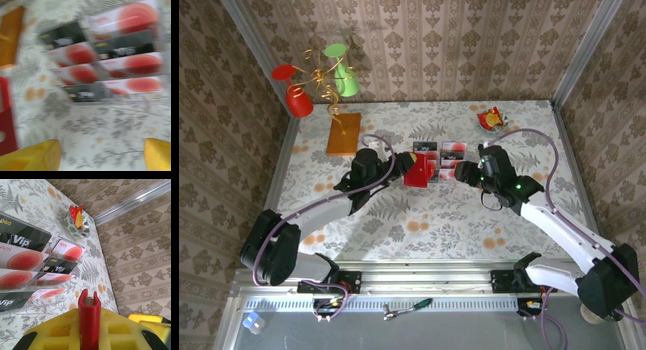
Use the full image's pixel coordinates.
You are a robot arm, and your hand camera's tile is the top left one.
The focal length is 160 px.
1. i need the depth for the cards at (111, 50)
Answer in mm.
228 mm.
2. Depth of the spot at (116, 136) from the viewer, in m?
0.270 m or so.
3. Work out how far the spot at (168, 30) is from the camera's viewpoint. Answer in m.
It's 0.264 m away.
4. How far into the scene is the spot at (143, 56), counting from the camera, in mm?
202 mm from the camera.
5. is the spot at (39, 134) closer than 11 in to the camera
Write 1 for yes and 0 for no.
0
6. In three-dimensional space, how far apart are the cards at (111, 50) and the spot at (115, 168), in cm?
approx 19.2 cm
